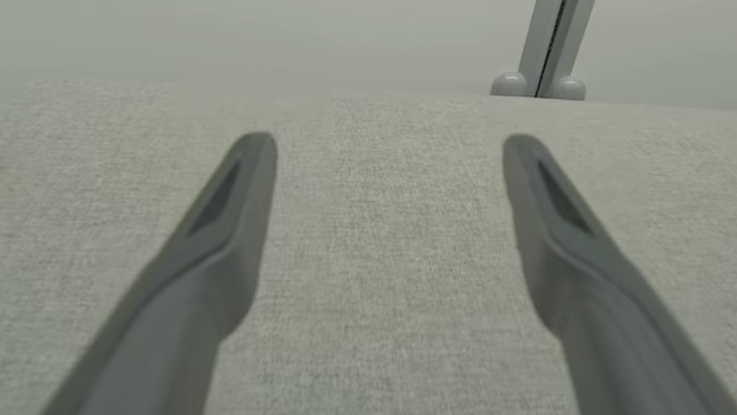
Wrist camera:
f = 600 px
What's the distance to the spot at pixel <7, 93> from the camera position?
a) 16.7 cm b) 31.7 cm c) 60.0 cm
b
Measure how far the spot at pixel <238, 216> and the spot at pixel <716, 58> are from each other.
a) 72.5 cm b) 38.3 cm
a
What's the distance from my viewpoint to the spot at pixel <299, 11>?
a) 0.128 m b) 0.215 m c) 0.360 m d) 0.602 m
d
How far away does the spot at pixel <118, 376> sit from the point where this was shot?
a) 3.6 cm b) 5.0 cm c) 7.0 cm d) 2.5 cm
c
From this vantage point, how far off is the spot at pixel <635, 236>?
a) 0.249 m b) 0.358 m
a
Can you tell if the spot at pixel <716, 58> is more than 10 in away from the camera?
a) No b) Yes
b
